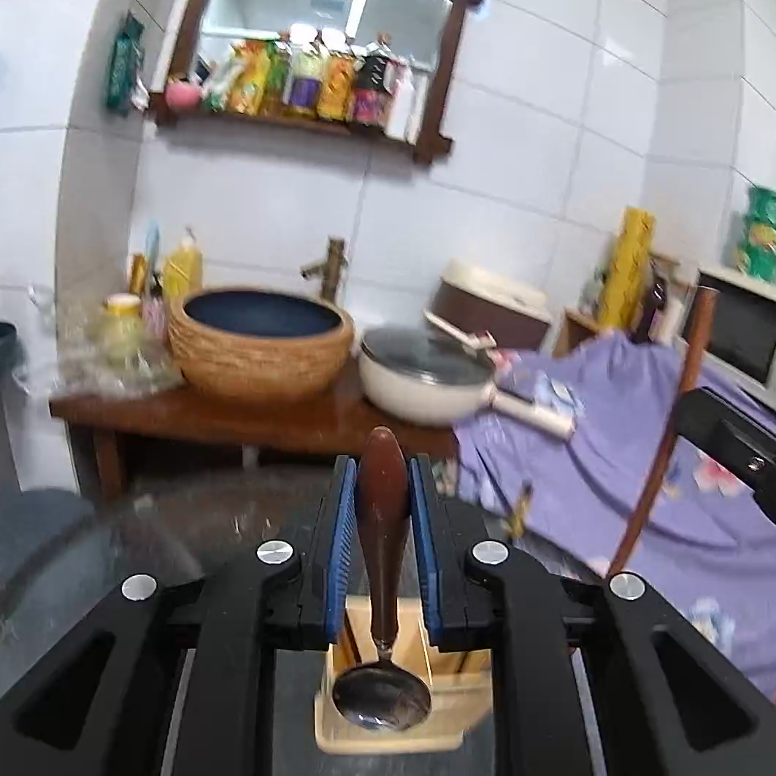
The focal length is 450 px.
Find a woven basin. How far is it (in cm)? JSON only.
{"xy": [238, 343], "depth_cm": 72.6}
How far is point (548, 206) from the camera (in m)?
1.203
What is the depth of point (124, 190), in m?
0.897
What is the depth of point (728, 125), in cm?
86.6
